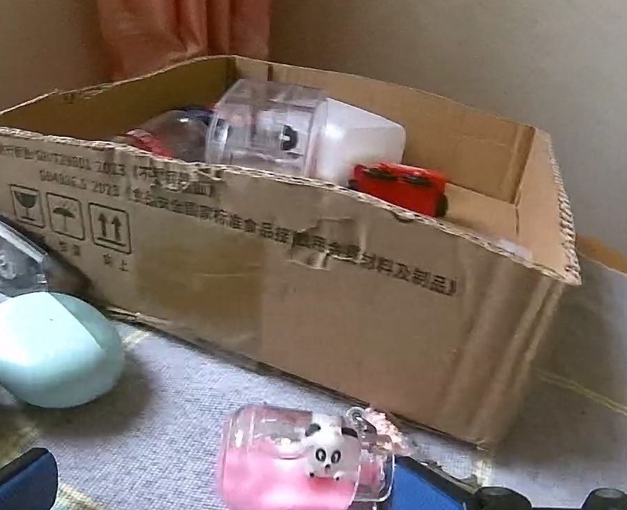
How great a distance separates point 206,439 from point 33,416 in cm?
6.4

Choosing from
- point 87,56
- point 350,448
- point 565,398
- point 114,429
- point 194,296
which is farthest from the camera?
point 87,56

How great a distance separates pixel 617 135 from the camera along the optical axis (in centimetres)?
71.7

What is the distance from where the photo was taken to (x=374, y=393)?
0.578 feet

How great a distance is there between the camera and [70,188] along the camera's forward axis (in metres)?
0.185

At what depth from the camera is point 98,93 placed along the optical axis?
0.879ft

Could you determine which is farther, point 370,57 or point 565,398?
point 370,57

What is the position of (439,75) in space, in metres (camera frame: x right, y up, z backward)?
(0.216, 0.301, -0.814)

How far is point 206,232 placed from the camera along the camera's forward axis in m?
0.172

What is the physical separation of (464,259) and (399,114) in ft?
0.818

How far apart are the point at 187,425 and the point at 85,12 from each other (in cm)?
70.2

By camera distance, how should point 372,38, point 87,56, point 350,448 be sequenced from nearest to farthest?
point 350,448 < point 87,56 < point 372,38

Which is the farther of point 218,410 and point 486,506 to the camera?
point 218,410

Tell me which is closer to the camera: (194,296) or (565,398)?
(194,296)

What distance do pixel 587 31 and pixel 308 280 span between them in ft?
2.510

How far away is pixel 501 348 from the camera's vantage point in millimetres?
150

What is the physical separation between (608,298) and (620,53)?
58.1 cm

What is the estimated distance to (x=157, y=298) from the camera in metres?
0.195

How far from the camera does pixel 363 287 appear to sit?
0.522 feet

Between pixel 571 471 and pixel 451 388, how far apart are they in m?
0.072

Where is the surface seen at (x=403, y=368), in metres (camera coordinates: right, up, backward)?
(0.030, -0.036, -0.166)

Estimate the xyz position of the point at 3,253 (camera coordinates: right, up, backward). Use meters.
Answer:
(-0.137, 0.005, -0.202)

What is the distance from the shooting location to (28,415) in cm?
15.6
